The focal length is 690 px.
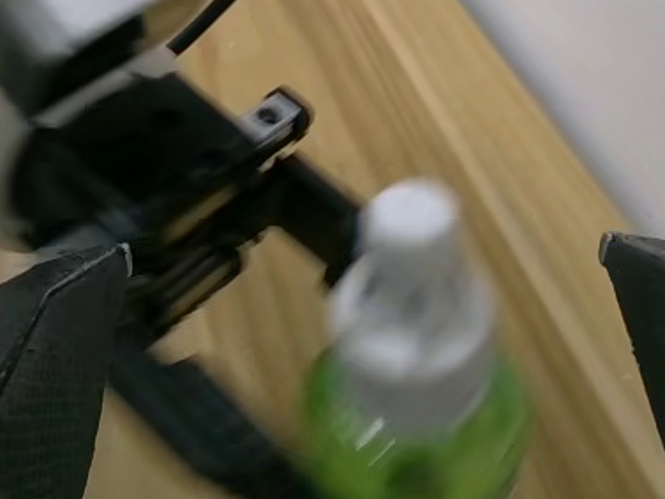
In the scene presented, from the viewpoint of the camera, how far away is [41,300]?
3.02 inches

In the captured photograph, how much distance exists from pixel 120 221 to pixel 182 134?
27 millimetres

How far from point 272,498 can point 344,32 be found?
0.35 meters

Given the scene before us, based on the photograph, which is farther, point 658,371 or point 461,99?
point 461,99

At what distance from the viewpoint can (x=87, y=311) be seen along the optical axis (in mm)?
86

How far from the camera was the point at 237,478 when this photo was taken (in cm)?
12.5

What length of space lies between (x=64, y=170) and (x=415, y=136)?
0.803 feet

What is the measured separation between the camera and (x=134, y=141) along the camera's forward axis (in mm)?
149

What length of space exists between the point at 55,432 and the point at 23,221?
0.10 m

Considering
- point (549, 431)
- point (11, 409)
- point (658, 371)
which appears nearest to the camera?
point (11, 409)

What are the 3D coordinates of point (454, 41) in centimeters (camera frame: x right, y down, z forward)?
(7.3, -12.5, 40.8)

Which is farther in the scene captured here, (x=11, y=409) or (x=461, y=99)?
(x=461, y=99)

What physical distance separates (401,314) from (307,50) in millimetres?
322

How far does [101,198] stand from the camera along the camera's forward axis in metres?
0.14

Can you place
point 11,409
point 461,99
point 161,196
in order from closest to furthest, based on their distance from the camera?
point 11,409
point 161,196
point 461,99

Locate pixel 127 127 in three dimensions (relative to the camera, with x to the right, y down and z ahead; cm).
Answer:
(-4.6, -2.7, 15.0)

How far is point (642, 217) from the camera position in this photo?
13.75 inches

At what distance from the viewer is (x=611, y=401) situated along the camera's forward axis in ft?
0.89

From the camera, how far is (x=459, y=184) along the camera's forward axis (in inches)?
13.39

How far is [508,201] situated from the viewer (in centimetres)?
33.1

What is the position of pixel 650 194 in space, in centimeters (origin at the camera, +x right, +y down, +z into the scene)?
(15.7, -2.7, 34.2)

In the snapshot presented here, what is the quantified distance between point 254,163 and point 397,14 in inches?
11.88

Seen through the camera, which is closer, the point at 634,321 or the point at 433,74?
the point at 634,321
